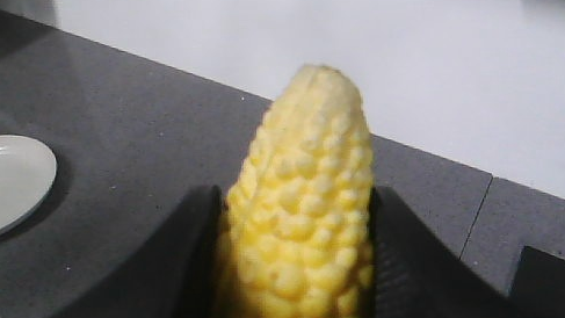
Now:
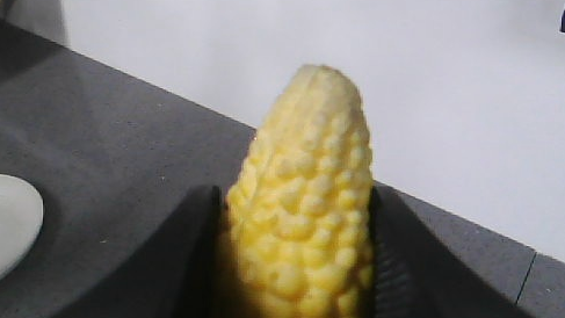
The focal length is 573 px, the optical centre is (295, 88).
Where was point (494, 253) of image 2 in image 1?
[458, 178]
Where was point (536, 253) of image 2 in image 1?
[493, 177]
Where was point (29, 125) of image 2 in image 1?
[30, 96]
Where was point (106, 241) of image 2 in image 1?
[115, 187]
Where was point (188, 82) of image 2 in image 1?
[177, 53]
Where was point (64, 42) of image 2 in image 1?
[54, 23]
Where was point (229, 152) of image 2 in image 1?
[219, 111]
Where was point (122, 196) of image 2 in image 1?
[125, 151]
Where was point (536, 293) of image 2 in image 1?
[493, 206]
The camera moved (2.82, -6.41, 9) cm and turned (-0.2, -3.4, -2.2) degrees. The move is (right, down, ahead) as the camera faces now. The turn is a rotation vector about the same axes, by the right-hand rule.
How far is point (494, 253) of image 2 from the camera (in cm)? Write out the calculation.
In image 1: (458, 178)
Lens distortion: small
Corrected for the turn = (458, 178) rotated by (0.2, 3.4, 2.2) degrees = (492, 185)
Shift in y = 185 - 253 = -68 px
Pixels from centre = 185 - 88 = 97 px
Depth = (focal length × move down - pixels from centre × move ahead) / shift = (573 × (-6.41) - 97 × 9) / (-68) = (-3672.93 - 873) / (-68) = -4545.93 / (-68) = 66.9 cm
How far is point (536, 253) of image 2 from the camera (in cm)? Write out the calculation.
In image 1: (493, 177)
Lens distortion: small
Corrected for the turn = (493, 177) rotated by (0.2, 3.4, 2.2) degrees = (528, 185)
Shift in y = 185 - 253 = -68 px
Pixels from centre = 185 - 88 = 97 px
Depth = (focal length × move down - pixels from centre × move ahead) / shift = (573 × (-6.41) - 97 × 9) / (-68) = (-3672.93 - 873) / (-68) = -4545.93 / (-68) = 66.9 cm
